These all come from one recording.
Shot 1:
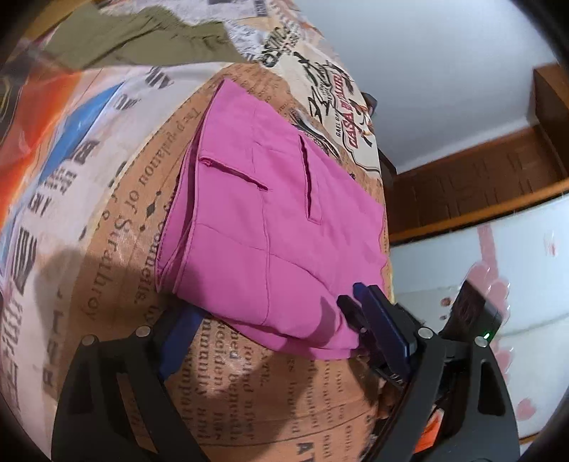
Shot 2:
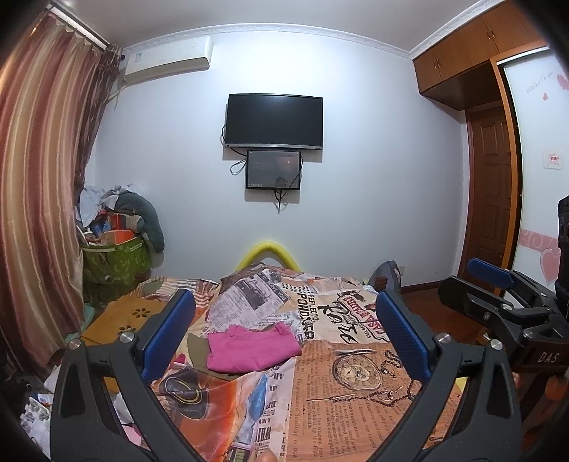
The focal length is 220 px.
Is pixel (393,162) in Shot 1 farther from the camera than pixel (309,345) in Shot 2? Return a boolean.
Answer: true
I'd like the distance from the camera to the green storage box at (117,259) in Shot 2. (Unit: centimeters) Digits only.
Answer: 113.2
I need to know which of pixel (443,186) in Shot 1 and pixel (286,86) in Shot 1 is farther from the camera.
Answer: pixel (443,186) in Shot 1
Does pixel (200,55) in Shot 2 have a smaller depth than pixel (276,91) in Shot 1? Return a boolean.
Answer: false
